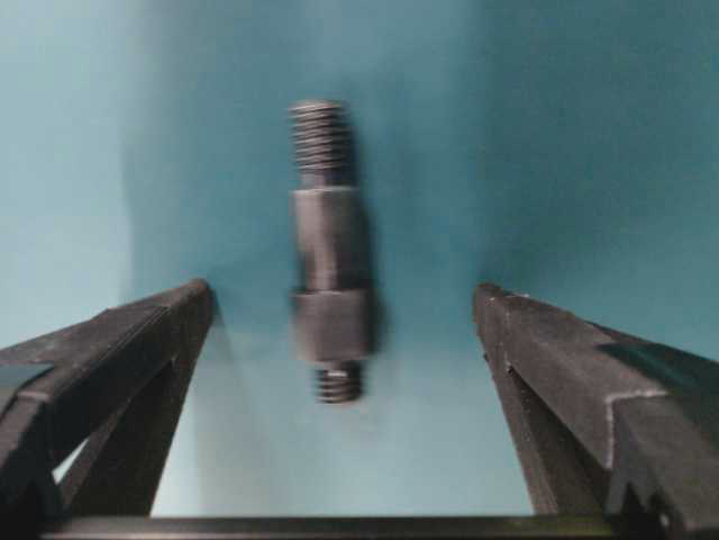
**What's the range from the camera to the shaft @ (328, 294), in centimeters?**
around 16.0 centimeters

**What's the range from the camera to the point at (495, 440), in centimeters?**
around 18.2 centimeters

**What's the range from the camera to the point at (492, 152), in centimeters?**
around 16.8 centimeters

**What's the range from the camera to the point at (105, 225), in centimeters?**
around 16.8 centimeters

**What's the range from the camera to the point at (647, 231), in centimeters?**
around 17.4 centimeters

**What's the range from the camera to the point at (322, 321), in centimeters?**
around 16.1 centimeters

